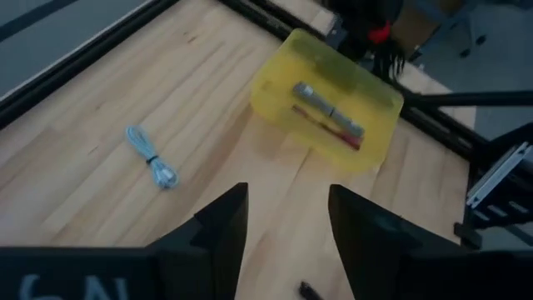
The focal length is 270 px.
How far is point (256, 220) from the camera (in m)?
0.415
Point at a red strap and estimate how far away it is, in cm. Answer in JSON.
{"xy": [378, 34], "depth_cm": 48.0}
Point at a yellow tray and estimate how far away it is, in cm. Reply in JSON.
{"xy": [306, 62], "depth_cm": 58.5}
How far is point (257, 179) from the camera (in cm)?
44.3
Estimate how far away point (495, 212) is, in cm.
65.3
